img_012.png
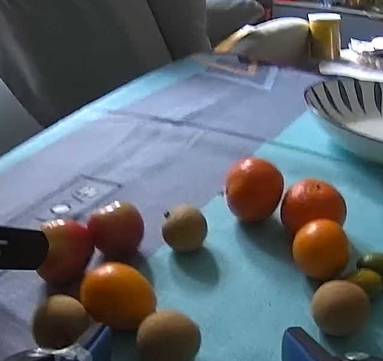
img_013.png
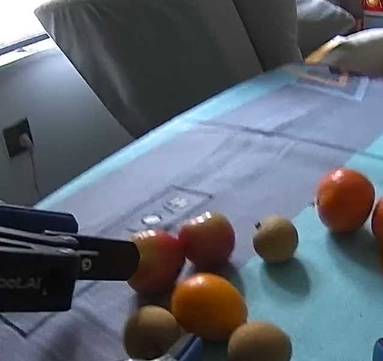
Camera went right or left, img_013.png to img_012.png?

Right.

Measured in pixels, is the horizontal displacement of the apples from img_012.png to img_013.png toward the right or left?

Right.

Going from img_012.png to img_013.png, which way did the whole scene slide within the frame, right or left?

Right.

